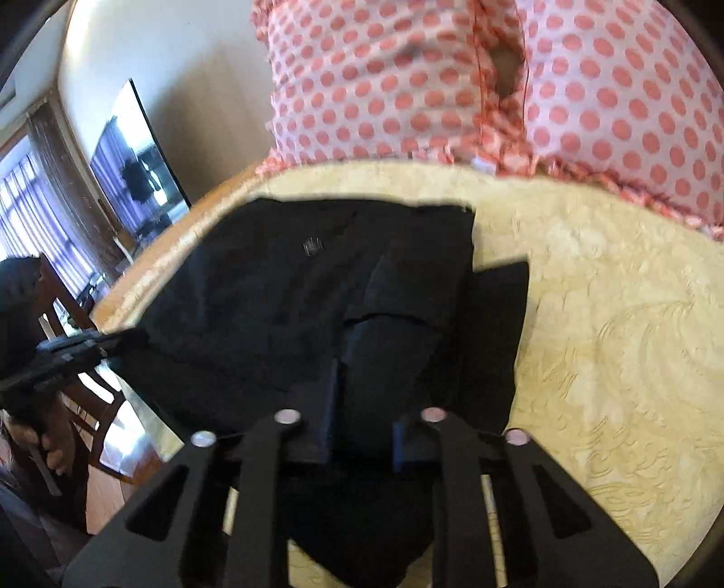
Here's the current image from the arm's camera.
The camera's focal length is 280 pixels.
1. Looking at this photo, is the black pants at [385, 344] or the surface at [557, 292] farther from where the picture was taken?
surface at [557, 292]
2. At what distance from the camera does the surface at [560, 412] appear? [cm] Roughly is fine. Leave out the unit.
11
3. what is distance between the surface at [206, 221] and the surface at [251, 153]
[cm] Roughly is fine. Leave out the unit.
39
